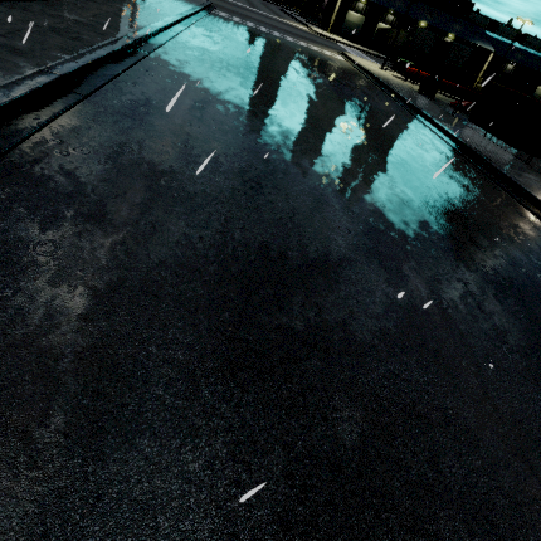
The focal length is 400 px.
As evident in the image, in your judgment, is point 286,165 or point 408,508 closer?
point 408,508

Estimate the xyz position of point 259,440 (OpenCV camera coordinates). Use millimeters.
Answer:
(-71, 1150, 2939)

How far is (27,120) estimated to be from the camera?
5287 mm

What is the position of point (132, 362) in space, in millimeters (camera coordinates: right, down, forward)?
(-1010, 657, 3077)

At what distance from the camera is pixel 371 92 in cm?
1916

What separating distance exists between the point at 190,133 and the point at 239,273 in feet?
12.5

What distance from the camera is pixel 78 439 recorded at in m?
2.56

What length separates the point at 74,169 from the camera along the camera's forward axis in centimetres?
485

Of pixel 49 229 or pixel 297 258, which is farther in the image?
pixel 297 258

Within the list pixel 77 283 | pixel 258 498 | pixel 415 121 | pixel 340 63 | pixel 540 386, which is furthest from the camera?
pixel 340 63

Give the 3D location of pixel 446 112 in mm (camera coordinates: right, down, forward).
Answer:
(9194, -8316, 20087)

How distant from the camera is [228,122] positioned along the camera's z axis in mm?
8171

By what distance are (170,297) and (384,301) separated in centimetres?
250

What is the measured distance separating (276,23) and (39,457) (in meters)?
44.6

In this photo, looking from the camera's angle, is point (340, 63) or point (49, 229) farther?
point (340, 63)

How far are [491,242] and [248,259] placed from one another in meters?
5.37

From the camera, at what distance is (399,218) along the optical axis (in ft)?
23.0

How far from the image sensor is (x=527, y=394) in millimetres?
4309

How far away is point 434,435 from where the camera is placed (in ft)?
11.4

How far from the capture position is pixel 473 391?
13.3ft

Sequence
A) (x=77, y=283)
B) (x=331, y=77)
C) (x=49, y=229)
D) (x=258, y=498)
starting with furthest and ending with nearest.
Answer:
(x=331, y=77), (x=49, y=229), (x=77, y=283), (x=258, y=498)

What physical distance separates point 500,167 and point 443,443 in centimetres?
1161

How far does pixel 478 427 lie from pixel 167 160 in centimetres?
500
